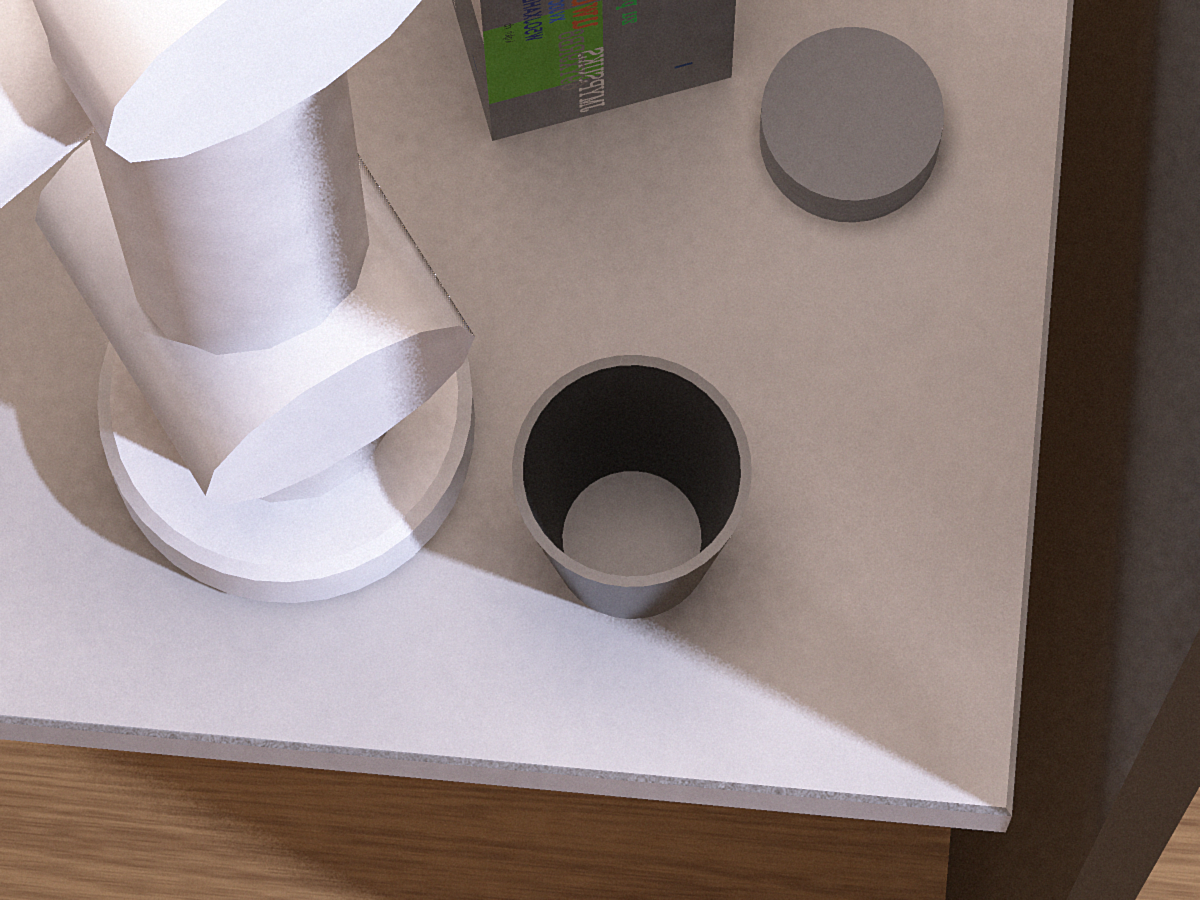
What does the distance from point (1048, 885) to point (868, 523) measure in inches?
7.58

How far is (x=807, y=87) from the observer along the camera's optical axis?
150.8 centimetres

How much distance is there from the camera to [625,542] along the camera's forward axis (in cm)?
149.2

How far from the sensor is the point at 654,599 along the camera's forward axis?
1.445m

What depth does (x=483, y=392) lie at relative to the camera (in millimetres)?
1508

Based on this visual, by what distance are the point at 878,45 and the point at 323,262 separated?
0.968 ft

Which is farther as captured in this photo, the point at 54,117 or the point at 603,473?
the point at 603,473

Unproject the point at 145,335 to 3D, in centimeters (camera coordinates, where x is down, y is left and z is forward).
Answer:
(-3.0, 11.9, 132.9)

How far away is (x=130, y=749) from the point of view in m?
1.506

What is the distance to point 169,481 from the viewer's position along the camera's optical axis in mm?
1465

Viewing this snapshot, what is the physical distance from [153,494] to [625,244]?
6.50 inches

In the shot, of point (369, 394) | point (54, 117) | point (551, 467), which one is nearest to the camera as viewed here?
point (54, 117)

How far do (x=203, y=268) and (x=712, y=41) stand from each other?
29.5 centimetres

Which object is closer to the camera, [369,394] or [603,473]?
[369,394]

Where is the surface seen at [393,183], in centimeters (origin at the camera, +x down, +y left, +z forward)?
(-8.0, 6.2, 152.4)

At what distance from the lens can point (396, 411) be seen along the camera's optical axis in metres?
1.374

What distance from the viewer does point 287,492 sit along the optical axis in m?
1.455
